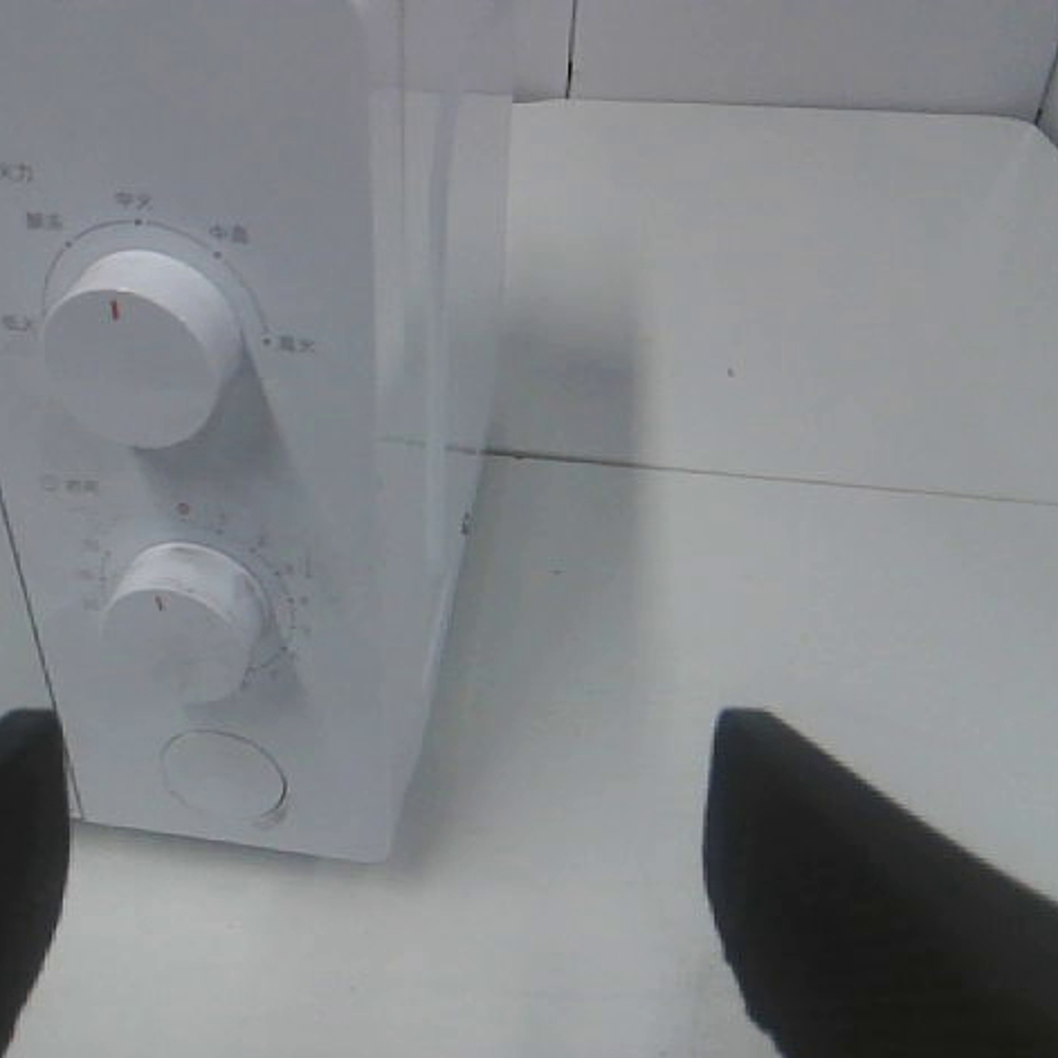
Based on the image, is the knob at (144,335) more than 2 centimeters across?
yes
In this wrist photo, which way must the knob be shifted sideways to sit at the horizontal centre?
right
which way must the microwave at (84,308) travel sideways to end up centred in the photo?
right
